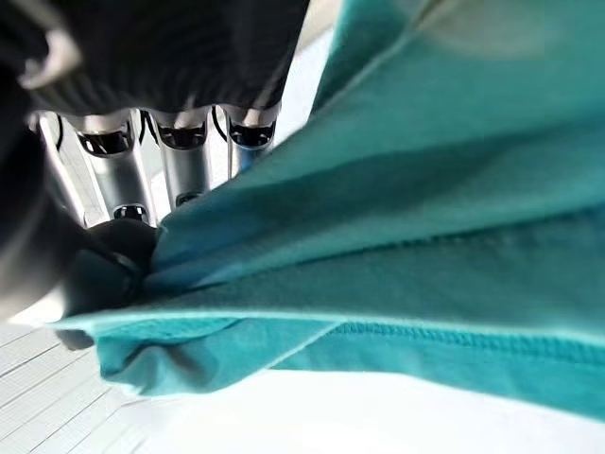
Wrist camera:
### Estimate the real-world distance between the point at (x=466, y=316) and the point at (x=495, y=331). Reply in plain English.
Straight line: 10 millimetres.

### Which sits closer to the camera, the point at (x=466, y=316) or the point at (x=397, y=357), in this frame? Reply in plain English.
That's the point at (x=466, y=316).

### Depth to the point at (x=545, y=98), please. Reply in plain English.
Depth: 89 millimetres.

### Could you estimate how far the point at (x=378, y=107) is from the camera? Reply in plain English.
I'd say 96 millimetres.

